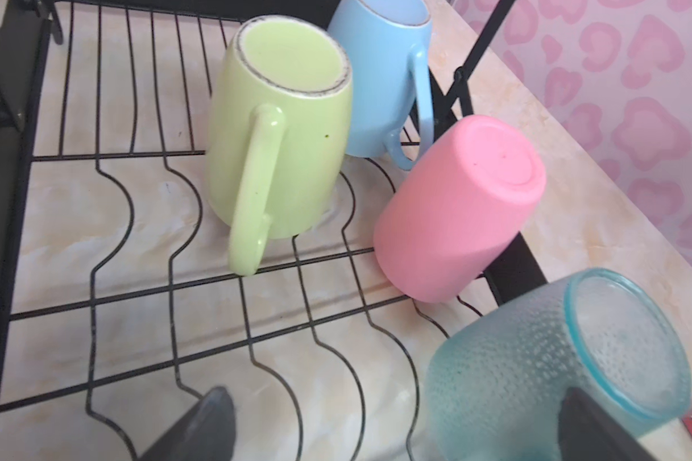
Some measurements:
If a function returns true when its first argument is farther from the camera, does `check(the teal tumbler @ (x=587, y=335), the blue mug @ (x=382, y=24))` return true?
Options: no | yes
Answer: no
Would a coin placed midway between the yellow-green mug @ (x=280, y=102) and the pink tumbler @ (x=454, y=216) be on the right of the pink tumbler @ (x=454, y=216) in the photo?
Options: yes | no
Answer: no
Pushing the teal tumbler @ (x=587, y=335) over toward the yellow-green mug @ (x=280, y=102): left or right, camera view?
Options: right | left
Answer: left
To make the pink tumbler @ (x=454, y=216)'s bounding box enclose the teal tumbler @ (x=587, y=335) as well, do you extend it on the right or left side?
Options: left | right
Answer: right
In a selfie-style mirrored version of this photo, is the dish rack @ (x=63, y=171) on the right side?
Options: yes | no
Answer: yes
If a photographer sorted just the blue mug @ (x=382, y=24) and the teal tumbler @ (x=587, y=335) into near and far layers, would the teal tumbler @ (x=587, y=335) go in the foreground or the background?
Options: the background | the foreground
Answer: the foreground
